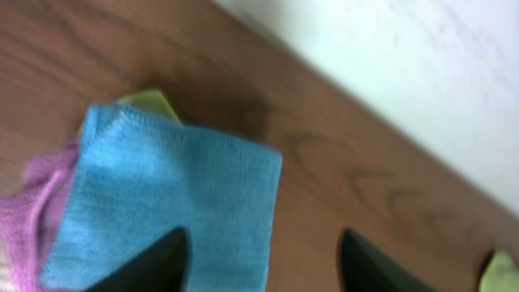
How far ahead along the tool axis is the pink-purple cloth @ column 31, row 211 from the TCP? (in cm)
5.1 centimetres
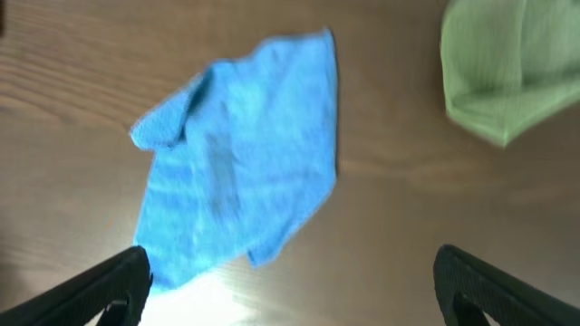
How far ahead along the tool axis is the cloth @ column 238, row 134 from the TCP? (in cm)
25.0 centimetres
